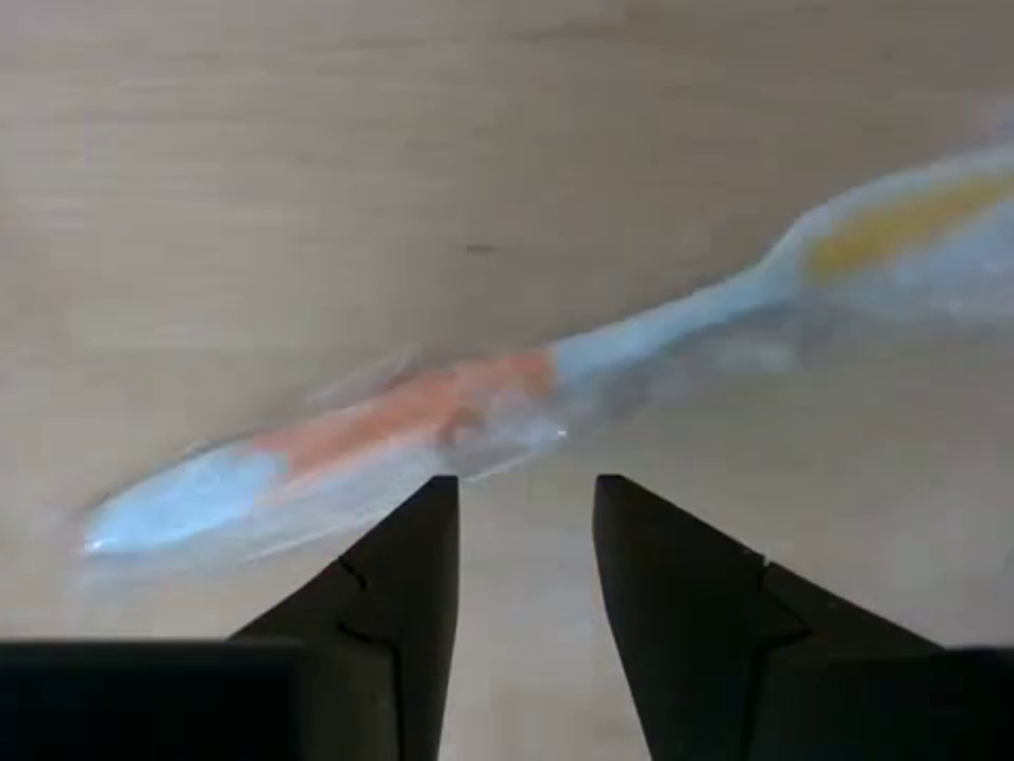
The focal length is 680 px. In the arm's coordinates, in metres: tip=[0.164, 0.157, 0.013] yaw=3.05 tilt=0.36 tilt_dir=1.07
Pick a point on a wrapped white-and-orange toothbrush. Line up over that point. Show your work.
Wrapped white-and-orange toothbrush: pixel (478, 413)
Going straight down, the gripper lands at: (533, 428)
Error right in the image ≈ -0.010 m
Error up in the image ≈ 0.001 m
Image right, in the arm's axes = (cos(yaw), sin(yaw)) = (cos(3.05), sin(3.05)) = (-0.996, 0.091)
Image up, in the arm's axes = (-sin(yaw), cos(yaw)) = (-0.091, -0.996)
Move = error right × image right + error up × image up = -0.010 × (-0.996, 0.091) + 0.001 × (-0.091, -0.996) = (0.010, -0.002) m
Goal = tip + move = (0.164, 0.157) + (0.010, -0.002) = (0.174, 0.155) m
Length of the move = √(0.010² + (-0.002)²) = 0.010 m
Lined up already (within 0.02 m)? 0.010 < 0.02, so yes
